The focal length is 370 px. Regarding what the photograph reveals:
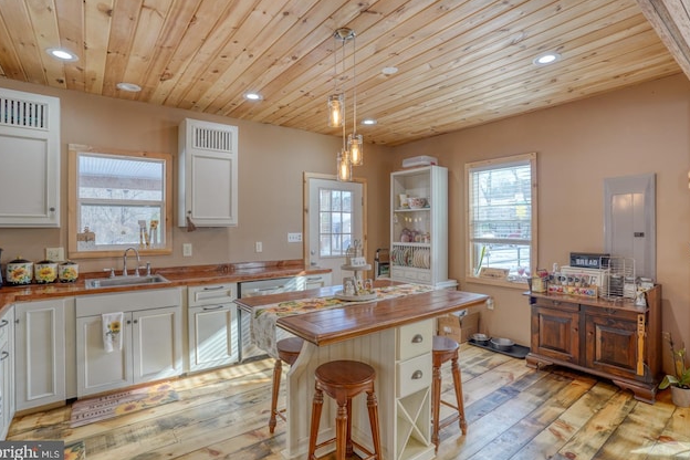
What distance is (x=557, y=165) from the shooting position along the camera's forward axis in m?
3.66

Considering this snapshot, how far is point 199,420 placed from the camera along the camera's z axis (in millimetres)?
2538

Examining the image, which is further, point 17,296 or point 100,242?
point 100,242

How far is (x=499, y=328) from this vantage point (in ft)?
13.6

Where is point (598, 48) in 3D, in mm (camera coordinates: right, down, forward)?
(1654, -1186, 2418)

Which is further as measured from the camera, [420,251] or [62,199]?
[420,251]

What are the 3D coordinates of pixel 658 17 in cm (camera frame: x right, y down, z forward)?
(153, -104, 181)

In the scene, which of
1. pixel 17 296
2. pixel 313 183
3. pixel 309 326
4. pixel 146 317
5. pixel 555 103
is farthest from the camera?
pixel 313 183

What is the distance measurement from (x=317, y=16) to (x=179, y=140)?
218cm

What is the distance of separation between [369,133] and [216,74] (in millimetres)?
2204

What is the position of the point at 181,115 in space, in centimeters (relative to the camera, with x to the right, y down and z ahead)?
(-163, -115, 367)

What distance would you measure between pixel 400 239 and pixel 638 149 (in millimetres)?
2638

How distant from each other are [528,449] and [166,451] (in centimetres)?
216

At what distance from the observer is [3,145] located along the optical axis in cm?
266

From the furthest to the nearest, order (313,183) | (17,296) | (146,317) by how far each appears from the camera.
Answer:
(313,183)
(146,317)
(17,296)

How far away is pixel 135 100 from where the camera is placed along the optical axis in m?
3.41

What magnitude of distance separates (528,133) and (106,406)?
4498 millimetres

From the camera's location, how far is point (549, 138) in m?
3.71

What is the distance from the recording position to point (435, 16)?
205cm

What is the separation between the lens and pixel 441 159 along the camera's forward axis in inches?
186

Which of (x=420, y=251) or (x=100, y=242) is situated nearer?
(x=100, y=242)

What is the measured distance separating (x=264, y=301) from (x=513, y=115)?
3.30m

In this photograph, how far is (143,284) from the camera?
295 centimetres
